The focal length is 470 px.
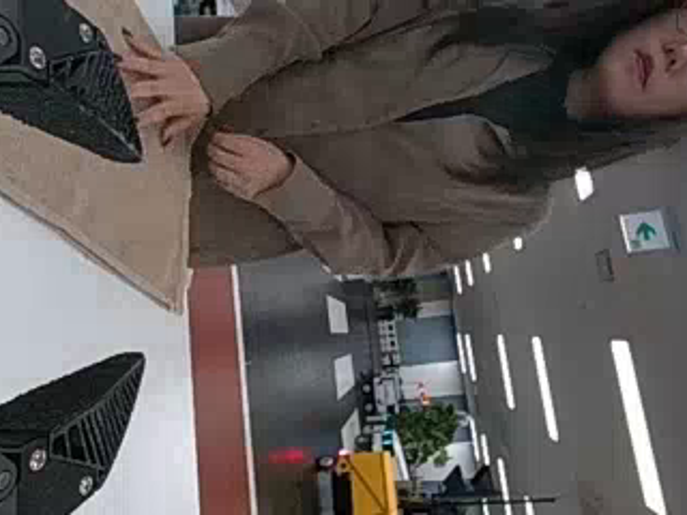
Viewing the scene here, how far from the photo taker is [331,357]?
6598mm

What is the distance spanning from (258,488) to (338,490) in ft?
5.969

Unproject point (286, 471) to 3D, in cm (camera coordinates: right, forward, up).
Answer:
(-45.5, 365.6, -168.7)

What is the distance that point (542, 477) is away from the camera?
6.705 meters

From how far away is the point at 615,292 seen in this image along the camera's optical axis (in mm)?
3705

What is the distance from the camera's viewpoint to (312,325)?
18.197ft

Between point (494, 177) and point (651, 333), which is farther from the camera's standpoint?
point (651, 333)

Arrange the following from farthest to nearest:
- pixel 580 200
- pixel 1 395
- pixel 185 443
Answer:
1. pixel 580 200
2. pixel 185 443
3. pixel 1 395

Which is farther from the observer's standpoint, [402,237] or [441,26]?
[402,237]

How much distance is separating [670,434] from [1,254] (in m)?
3.913

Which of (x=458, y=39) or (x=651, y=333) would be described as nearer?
(x=458, y=39)

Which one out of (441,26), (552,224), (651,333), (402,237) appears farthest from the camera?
(552,224)

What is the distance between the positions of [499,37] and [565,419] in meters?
5.609

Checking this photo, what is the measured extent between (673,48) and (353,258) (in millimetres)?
495

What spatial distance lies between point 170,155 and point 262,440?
301.0 cm

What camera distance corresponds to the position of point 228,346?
9.237ft

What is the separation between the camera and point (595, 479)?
463.1 cm

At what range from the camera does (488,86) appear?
2.141ft

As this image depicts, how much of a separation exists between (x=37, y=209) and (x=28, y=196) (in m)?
0.013

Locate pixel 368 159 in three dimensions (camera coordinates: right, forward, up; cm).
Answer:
(3.5, 69.2, 14.5)

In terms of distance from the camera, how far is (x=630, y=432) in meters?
3.665

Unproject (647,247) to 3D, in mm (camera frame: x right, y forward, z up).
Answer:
(1766, 2799, 57)

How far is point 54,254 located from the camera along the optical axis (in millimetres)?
376
